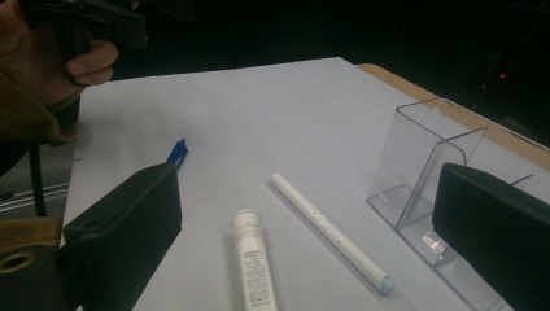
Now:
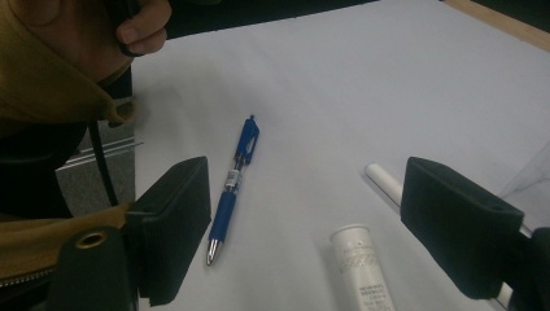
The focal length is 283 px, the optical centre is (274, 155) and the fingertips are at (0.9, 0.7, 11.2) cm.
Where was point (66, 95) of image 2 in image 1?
[12, 113]
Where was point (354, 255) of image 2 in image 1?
[243, 231]
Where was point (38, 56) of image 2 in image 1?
out of view
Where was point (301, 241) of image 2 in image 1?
[209, 230]
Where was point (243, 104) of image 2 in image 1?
[177, 131]
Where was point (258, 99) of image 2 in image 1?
[192, 128]
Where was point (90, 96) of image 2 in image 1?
[35, 115]
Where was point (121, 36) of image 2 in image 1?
[69, 69]
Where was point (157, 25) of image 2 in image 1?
[104, 63]
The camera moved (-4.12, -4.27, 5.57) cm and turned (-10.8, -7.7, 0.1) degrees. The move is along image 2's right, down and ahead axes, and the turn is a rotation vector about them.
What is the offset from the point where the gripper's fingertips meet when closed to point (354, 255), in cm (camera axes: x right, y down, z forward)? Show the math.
Same point in image 1: (243, 231)
Lens distortion: small
Corrected for the turn = (243, 231) rotated by (10.8, 7.7, -0.1) degrees = (282, 176)
Shift in y = 176 - 255 = -79 px
Pixels from centre = 176 - 155 = 21 px
Depth = (focal length · move down - pixels from centre · move ahead) / shift = (283 · (-4.27) - 21 · 5.57) / (-79) = (-1208.41 - 116.97) / (-79) = -1325.38 / (-79) = 16.8 cm
Right of the camera = (x - centre x) · depth / focal length = (354 - 274) · 16.8 / 283 = 4.7 cm
Down from the camera = (y - centre y) · depth / focal length = (255 - 155) · 16.8 / 283 = 5.9 cm
From the fingertips = (right, down, depth) - fingertips = (4.7, 5.9, 16.8) - (0.9, 0.7, 11.2) = (3.8, 5.2, 5.6) cm
Would the fingertips close on that exact spot? no
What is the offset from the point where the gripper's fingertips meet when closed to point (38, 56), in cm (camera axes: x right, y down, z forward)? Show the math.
Same point in image 1: out of view, so can't triangulate
Estimated depth ≈ 21.0 cm
Right of the camera ≈ -17.8 cm
Down from the camera ≈ -7.4 cm
From the fingertips = (right, down, depth) - fingertips = (-17.8, -7.4, 21.0) - (0.9, 0.7, 11.2) = (-18.7, -8.1, 9.8) cm
Would the fingertips close on that exact spot? no
